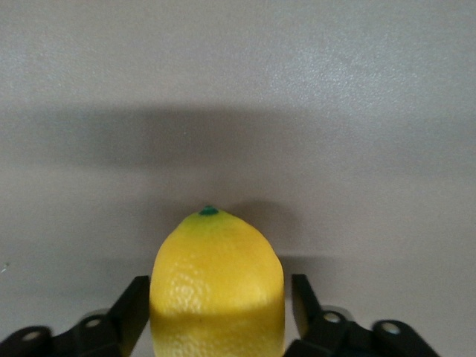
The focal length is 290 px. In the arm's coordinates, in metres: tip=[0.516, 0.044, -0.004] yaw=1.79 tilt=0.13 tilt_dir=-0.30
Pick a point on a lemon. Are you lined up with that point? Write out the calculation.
Lemon: pixel (217, 280)
Spot straight below the gripper: (221, 280)
Offset right in the image: about 0.005 m
Offset up in the image: about 0.031 m
Image right, in the arm's axes = (cos(yaw), sin(yaw)) = (cos(1.79), sin(1.79)) = (-0.217, 0.976)
Image up, in the arm's axes = (-sin(yaw), cos(yaw)) = (-0.976, -0.217)
Move = offset right * image right + offset up * image up = 0.005 * (-0.217, 0.976) + 0.031 * (-0.976, -0.217) = (-0.031, -0.002) m
New position = tip + move = (0.516, 0.044) + (-0.031, -0.002) = (0.485, 0.042) m
Distance to move = sqrt((-0.031)^2 + (-0.002)^2) = 0.031 m
Lined up (within 0.02 m)? 0.031 >= 0.02, so no
